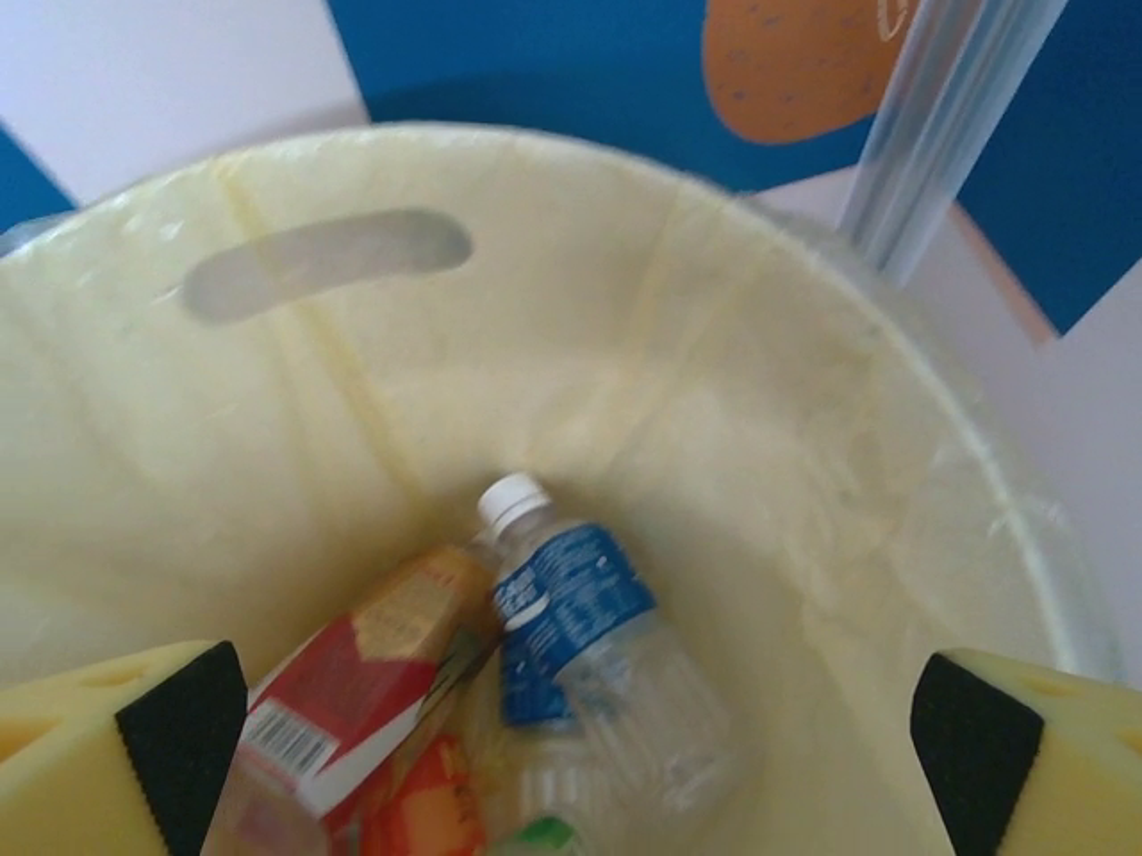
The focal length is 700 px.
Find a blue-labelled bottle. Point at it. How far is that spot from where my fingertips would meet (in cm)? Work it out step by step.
Where the fingertips would meet: at (577, 678), depth ≈ 9.4 cm
Blue-labelled bottle: at (573, 598), depth ≈ 29.7 cm
Forward = object depth - fingertip depth = 29.7 - 9.4 = 20.3 cm
Right of the fingertips ≈ 0.1 cm
Down from the fingertips ≈ 3.9 cm
Total distance = √(forward² + right² + down²) = √(20.3² + 0.1² + 3.9²) = 20.7 cm
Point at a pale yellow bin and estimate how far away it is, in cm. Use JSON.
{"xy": [275, 357], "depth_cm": 23.0}
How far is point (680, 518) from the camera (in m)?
0.289
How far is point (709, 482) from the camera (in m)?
0.254
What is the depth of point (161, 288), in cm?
18.9
